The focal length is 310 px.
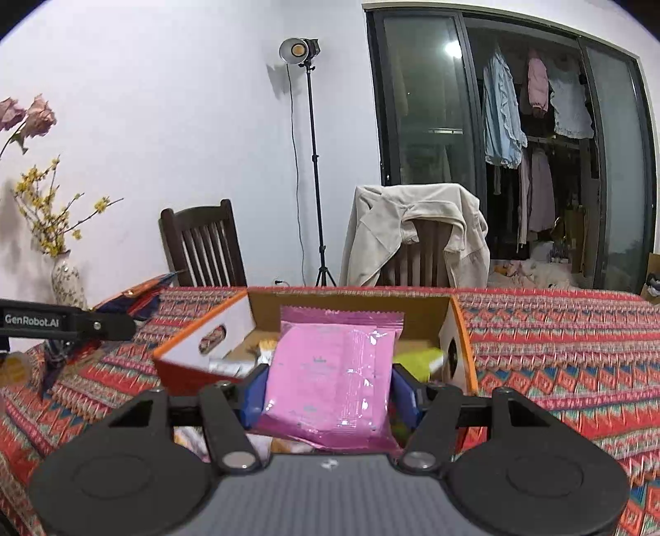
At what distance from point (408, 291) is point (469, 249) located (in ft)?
1.965

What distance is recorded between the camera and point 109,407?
0.303 metres

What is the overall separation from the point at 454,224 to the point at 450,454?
44.33 inches

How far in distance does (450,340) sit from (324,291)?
1.173ft

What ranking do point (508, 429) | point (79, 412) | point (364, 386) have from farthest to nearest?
point (79, 412) > point (364, 386) > point (508, 429)

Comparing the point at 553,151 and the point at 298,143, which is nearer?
the point at 298,143

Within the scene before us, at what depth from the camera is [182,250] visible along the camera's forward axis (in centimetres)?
90.8

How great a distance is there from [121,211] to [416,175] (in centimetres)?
174.5

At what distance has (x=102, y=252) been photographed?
0.652 meters

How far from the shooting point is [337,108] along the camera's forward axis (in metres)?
1.637

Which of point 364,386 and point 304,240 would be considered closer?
point 364,386

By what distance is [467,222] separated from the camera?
3.430 feet

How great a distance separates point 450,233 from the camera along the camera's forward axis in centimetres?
108.9

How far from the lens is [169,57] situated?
737mm

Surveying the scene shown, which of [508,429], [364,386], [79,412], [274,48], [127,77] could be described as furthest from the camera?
[274,48]

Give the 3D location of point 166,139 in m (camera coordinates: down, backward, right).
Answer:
(-0.539, -0.836, -0.561)

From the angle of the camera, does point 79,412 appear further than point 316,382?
Yes

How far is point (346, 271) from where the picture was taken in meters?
1.250

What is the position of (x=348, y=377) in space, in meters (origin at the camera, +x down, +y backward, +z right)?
(0.032, -0.122, 0.007)

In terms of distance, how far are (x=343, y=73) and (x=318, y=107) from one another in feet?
0.992

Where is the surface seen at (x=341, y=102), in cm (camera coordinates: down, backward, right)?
(-121.6, -162.5, 6.4)

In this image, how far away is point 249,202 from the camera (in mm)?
1373

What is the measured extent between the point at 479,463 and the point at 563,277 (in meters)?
3.448
